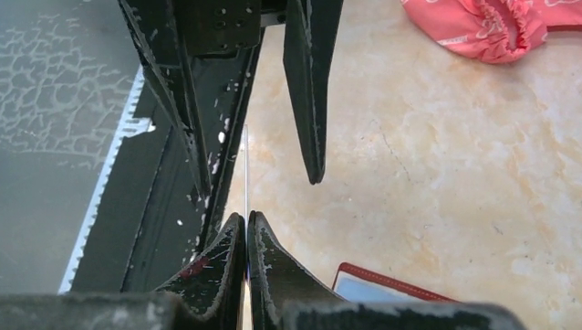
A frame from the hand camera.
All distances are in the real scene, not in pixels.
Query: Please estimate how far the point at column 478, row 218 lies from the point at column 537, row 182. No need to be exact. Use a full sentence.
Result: The distance from the point at column 478, row 218 to the point at column 537, row 182 is 6 cm.
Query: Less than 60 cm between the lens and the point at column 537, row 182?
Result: yes
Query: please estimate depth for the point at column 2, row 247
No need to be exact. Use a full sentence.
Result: From where the picture was taken, the point at column 2, row 247 is about 38 cm away.
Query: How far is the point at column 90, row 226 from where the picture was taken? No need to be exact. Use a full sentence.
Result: From where the picture was taken, the point at column 90, row 226 is about 38 cm away.
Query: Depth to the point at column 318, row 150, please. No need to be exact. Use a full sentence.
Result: The estimated depth of the point at column 318, row 150 from the camera is 16 cm.
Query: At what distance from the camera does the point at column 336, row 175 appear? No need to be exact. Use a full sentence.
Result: As far as I can tell, the point at column 336, row 175 is 36 cm from the camera.
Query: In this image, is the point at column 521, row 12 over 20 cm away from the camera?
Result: yes
